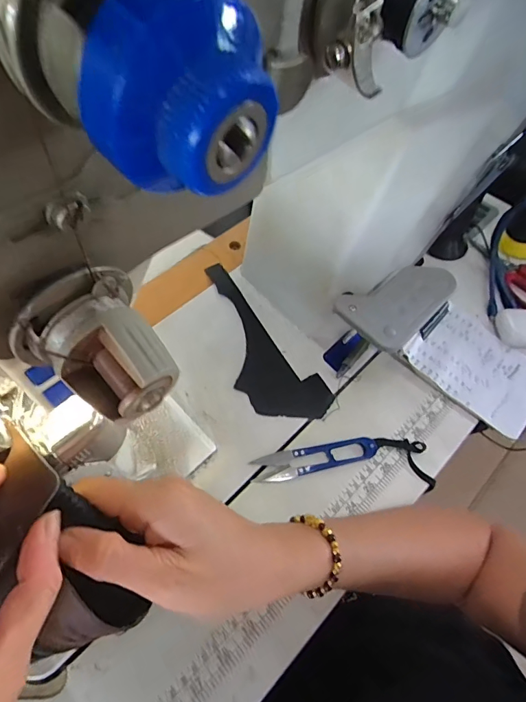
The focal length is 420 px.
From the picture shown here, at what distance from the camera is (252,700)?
12.17 inches

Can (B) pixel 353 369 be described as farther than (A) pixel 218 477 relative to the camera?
Yes

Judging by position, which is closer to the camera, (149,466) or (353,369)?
(149,466)

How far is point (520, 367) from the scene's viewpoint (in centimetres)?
47.4

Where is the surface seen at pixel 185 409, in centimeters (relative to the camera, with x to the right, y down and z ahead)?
(-7.4, 5.6, 40.9)

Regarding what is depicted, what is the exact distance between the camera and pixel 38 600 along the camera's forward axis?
0.559ft

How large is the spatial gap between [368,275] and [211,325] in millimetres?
177

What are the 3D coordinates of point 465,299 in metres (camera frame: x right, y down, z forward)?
(0.250, -0.064, 0.523)

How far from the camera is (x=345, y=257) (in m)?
0.345

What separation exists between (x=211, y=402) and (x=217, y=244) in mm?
203

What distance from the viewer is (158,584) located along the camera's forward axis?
0.190m

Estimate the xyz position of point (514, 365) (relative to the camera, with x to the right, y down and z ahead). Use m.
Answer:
(0.282, 0.016, 0.476)

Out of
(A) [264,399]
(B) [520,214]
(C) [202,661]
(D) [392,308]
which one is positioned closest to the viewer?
(C) [202,661]

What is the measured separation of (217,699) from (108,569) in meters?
0.201

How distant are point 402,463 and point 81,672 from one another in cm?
31.3

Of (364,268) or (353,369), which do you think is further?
(353,369)

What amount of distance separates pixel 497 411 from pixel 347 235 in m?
0.264

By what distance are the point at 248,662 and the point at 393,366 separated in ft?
1.003

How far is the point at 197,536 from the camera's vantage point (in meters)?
0.203

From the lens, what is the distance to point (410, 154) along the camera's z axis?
0.249 metres

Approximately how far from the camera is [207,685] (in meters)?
0.312

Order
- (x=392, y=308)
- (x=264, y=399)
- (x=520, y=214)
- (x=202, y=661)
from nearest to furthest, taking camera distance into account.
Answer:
(x=202, y=661) < (x=392, y=308) < (x=264, y=399) < (x=520, y=214)

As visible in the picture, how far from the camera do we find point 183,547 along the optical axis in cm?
19.7
